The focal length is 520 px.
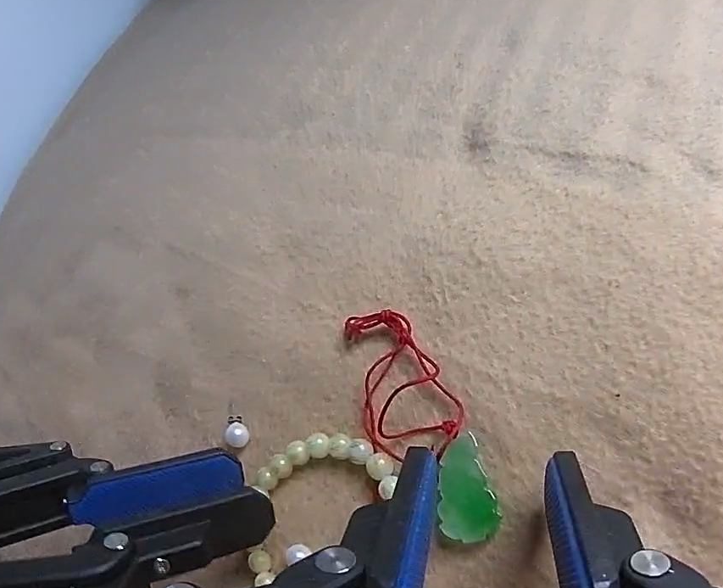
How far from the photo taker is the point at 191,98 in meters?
0.307

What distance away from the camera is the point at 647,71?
16.5cm

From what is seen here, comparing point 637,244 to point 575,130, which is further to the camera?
point 575,130

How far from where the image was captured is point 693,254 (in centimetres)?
13.0

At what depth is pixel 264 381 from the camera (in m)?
0.183

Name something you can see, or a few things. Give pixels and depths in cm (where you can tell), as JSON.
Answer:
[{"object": "red cord", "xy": [403, 386]}, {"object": "green jade pendant", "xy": [468, 492], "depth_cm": 13.2}]

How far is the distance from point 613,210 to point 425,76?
0.361 feet

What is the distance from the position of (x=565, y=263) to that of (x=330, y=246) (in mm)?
87

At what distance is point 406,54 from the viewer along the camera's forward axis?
0.753ft

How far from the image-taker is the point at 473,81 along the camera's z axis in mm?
201

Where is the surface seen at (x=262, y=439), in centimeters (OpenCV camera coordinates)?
(-3.6, 4.9, 17.4)

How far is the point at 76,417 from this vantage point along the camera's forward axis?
0.778ft

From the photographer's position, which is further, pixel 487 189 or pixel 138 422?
pixel 138 422

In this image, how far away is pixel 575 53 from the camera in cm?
18.5

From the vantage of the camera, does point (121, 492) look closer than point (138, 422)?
Yes

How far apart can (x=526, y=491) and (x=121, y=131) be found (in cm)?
35.3

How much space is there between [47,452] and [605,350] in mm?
189

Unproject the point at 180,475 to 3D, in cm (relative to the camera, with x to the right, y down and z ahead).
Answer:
(-6.0, 5.5, 15.2)
